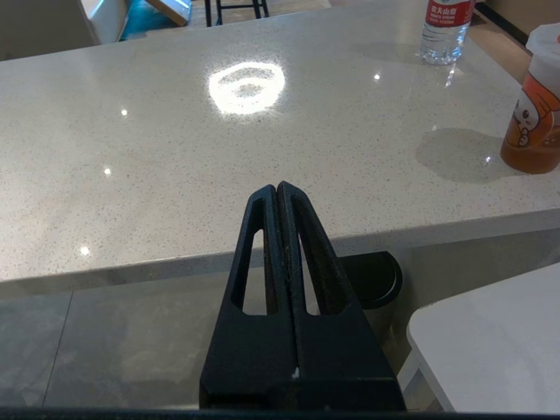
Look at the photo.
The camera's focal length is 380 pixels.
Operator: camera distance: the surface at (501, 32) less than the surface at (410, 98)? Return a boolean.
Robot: false
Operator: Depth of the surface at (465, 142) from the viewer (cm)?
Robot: approx. 49.9 centimetres
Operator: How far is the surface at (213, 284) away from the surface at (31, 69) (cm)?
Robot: approx. 85.0 centimetres
